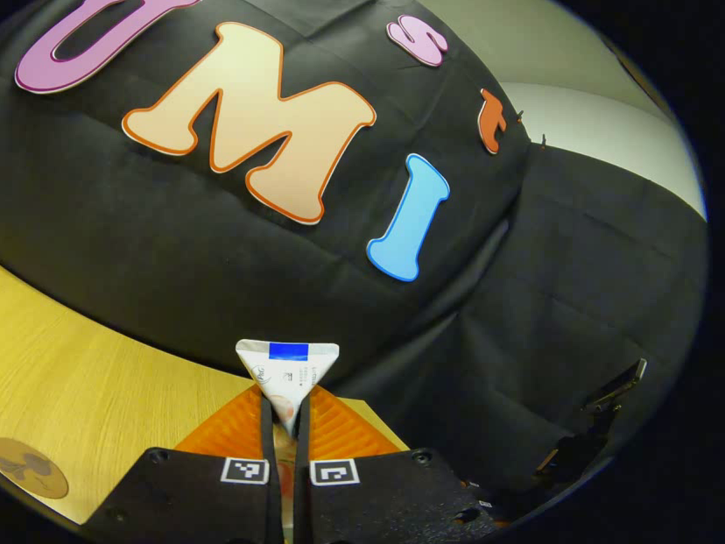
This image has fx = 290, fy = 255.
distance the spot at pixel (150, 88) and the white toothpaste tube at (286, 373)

About 45.8 centimeters.

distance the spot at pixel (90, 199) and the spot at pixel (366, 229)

About 48.0 centimeters.

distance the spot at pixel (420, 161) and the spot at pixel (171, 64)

About 53.4 centimeters.

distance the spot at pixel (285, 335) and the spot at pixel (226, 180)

About 33.0 centimeters.

